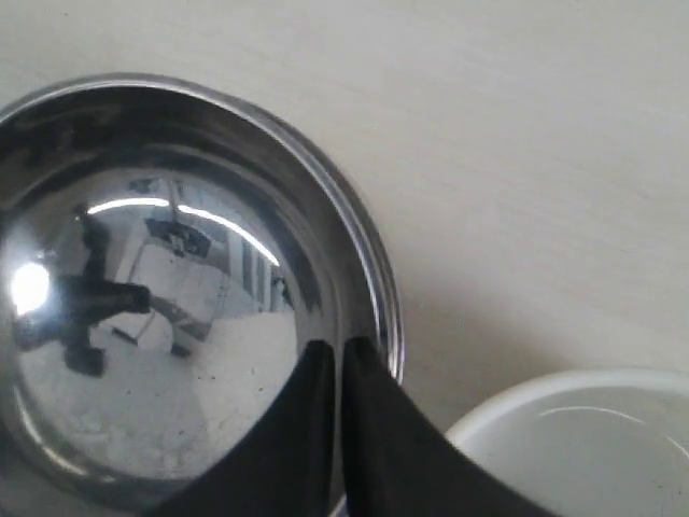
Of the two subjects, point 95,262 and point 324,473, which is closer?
point 324,473

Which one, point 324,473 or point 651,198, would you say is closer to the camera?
point 324,473

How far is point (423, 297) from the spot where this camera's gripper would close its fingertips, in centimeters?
8.8

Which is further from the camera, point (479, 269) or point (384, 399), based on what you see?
point (479, 269)

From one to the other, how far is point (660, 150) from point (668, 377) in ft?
0.258

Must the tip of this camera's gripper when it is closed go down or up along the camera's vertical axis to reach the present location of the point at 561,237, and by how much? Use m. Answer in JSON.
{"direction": "up", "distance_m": 0.032}

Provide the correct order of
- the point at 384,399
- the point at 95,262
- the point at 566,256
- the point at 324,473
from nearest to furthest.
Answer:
the point at 324,473
the point at 384,399
the point at 95,262
the point at 566,256

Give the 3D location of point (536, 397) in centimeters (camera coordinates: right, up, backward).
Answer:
(7.0, -5.8, -19.4)

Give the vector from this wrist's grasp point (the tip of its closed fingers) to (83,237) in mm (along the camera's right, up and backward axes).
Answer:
(-80, 32, -46)

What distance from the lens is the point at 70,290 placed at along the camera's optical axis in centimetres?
16.7

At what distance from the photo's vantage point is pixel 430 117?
201 mm

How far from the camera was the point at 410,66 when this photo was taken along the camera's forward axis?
0.202m

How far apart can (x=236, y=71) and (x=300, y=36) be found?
0.030 metres

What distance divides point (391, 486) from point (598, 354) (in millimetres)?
151

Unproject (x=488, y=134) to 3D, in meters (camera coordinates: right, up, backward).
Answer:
(0.054, 0.038, -0.196)

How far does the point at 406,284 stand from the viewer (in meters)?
0.204

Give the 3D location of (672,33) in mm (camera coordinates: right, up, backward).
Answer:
(113, 70, -183)

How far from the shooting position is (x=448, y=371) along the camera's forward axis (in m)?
0.201

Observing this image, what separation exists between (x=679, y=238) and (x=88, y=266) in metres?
0.196

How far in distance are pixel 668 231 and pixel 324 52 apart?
0.461 feet

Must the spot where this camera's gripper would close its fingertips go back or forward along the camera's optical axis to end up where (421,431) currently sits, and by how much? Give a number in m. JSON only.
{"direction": "back", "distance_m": 0.040}

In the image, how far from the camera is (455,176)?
0.653 ft

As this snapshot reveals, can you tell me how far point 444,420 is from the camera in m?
0.202

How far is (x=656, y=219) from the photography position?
0.185 metres

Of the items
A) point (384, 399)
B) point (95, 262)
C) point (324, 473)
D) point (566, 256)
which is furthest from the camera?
point (566, 256)

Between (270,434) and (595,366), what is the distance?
0.496ft

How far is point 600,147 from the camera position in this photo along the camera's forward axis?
0.189 meters
